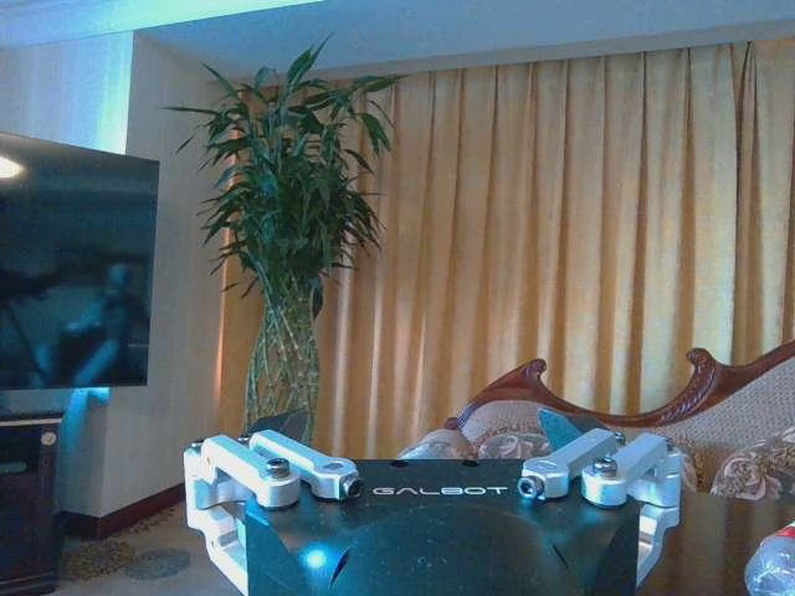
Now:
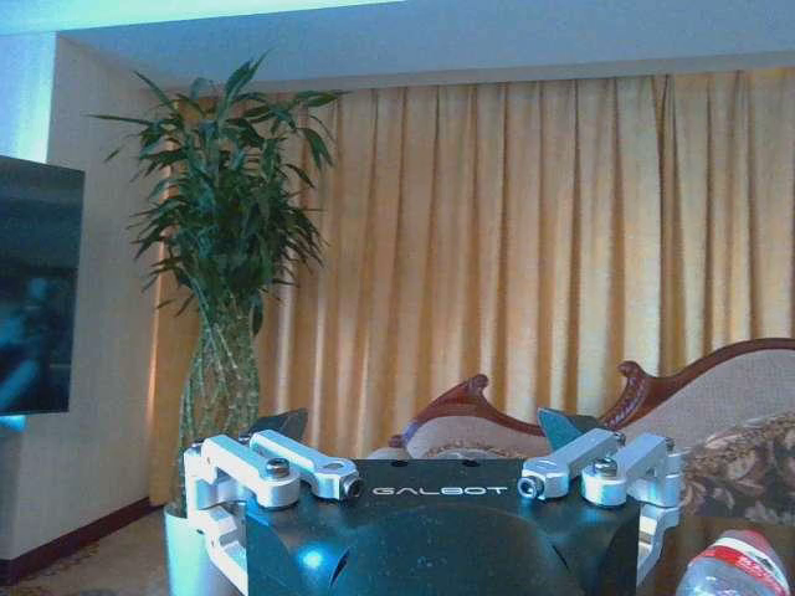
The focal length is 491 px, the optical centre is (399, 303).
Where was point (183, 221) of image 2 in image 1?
[247, 207]
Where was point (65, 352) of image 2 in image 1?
[141, 332]
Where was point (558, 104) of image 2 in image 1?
[624, 80]
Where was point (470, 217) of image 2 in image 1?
[529, 200]
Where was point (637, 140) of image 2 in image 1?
[712, 115]
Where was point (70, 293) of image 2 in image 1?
[147, 276]
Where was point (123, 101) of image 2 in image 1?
[193, 93]
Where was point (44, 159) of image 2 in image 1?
[123, 151]
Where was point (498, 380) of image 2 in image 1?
[557, 365]
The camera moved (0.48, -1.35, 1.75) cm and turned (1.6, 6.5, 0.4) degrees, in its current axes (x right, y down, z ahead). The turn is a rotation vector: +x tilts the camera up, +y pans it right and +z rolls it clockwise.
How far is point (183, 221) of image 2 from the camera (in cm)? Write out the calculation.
Same point in image 1: (247, 207)
Lens distortion: small
With the camera's turn undone = (247, 207) rotated by (-1.6, -6.5, -0.4) degrees = (184, 219)
Disparity in y = 219 - 221 = -2 px, too small to triangulate
Estimated depth ~ 185.2 cm
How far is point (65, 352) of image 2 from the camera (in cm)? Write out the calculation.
Same point in image 1: (141, 332)
Lens distortion: small
With the camera's turn undone = (141, 332) rotated by (-1.6, -6.5, -0.4) degrees = (65, 350)
Disparity in y = 350 - 352 = -2 px, too small to triangulate
Estimated depth ~ 188.0 cm
